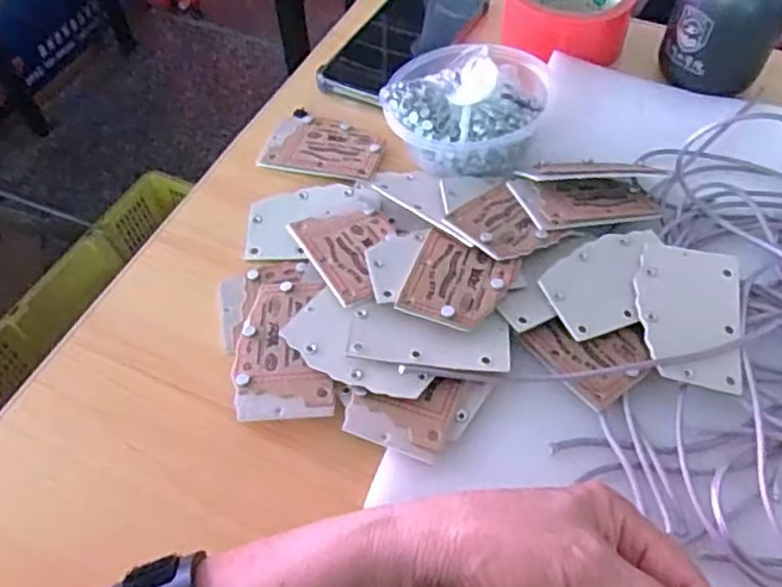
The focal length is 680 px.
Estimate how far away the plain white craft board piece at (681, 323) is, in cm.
36.6
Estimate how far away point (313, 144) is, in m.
0.478
